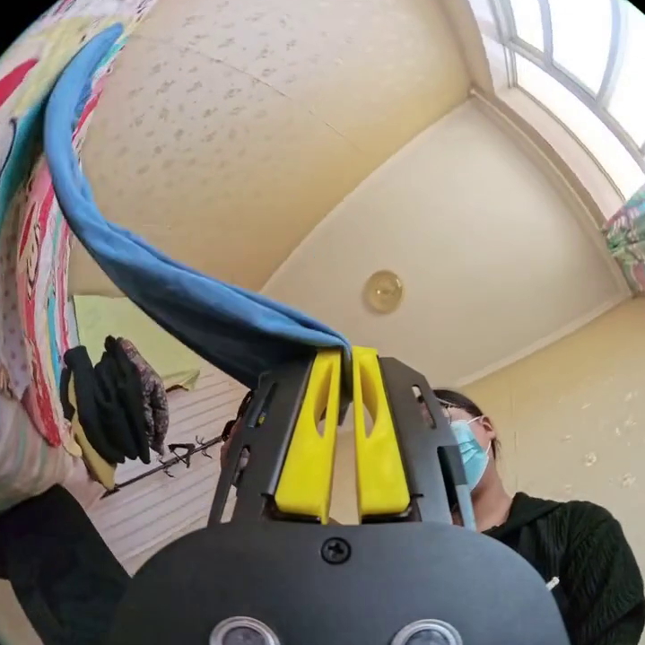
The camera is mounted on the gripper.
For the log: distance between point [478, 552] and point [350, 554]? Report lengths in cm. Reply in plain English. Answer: Going straight from point [478, 552] to point [350, 554] covers 3.1 centimetres.
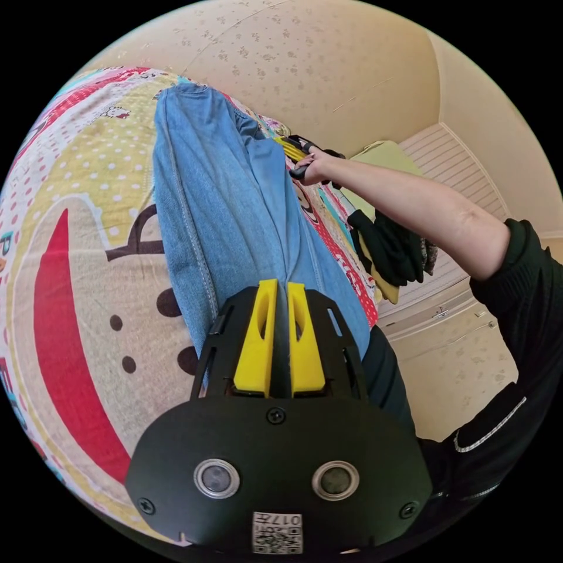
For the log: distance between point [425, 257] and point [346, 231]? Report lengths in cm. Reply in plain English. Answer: Going straight from point [425, 257] to point [346, 231] covers 46.8 centimetres.
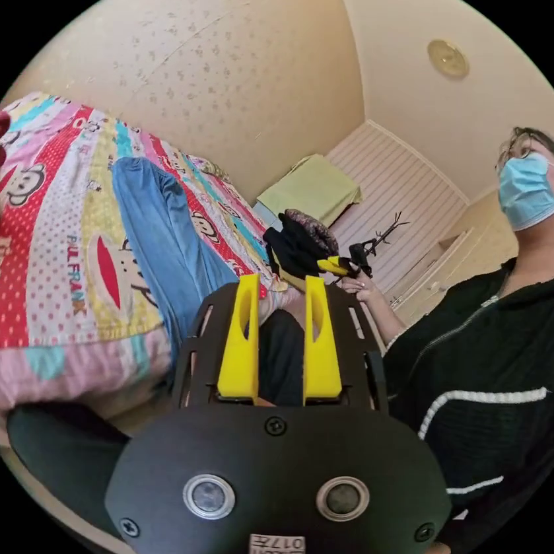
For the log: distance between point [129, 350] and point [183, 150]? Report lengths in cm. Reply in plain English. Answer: Going straight from point [129, 350] to point [183, 150] covers 223.7 centimetres.
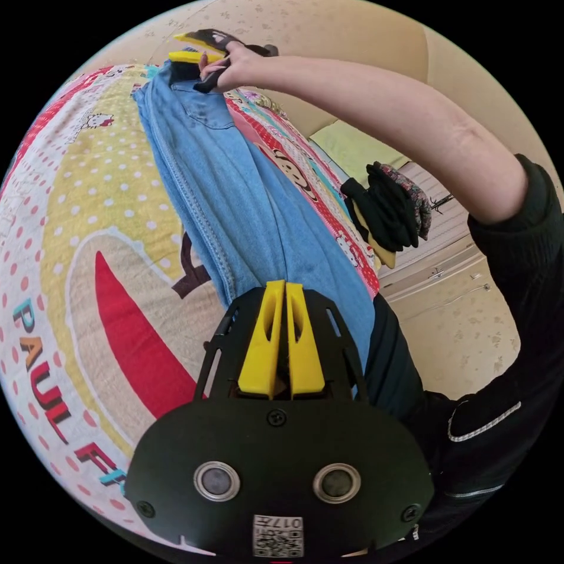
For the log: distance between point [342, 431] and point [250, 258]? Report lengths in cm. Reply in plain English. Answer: Going straight from point [342, 431] to point [250, 258] covers 17.7 centimetres.
